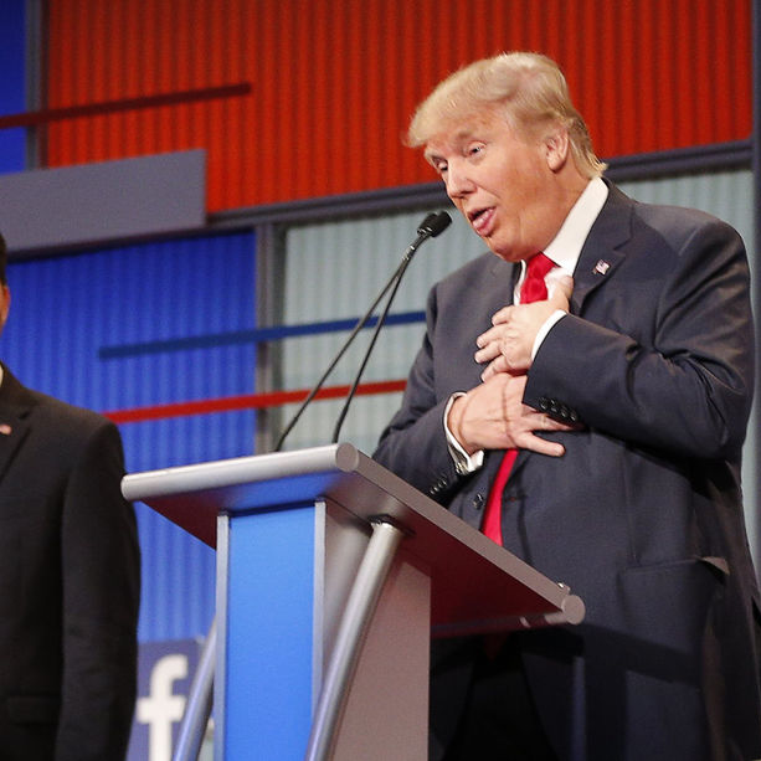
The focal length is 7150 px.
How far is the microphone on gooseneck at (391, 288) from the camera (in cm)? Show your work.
Opposite edges: (448, 213), (331, 438)
True size ≈ 30.7 cm
Size in the image = sqrt((448 - 331)^2 + (438 - 213)^2) = 254 px
Distance = focal length * true size / size in the image = 7150 * 30.7 / 254 = 864.2 cm
